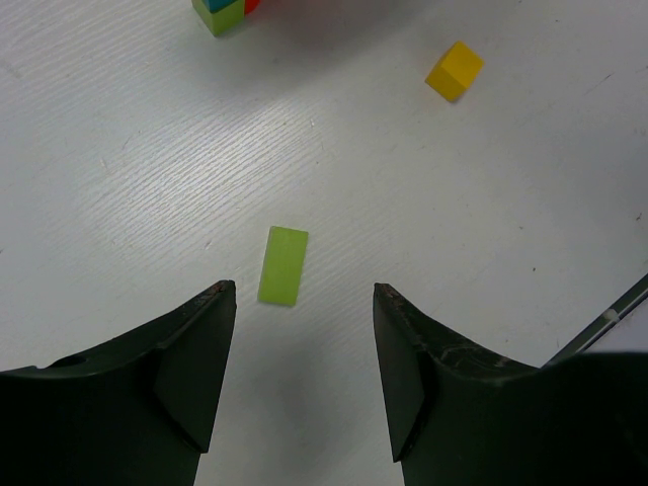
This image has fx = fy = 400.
narrower than 4 centimetres, the lime green bar at column 282, row 264?
Yes
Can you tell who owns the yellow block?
No, I can't tell who owns it from the photo.
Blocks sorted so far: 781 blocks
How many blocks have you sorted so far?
I have sorted 781 blocks so far.
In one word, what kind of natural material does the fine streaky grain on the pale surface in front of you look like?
Wood
Compute the depth of the lime green bar at column 282, row 264 in camera coordinates.
It's about 26 centimetres away.
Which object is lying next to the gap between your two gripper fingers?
A lime green rectangular block is lying next to the gap between my fingers.
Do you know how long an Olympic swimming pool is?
50 metres
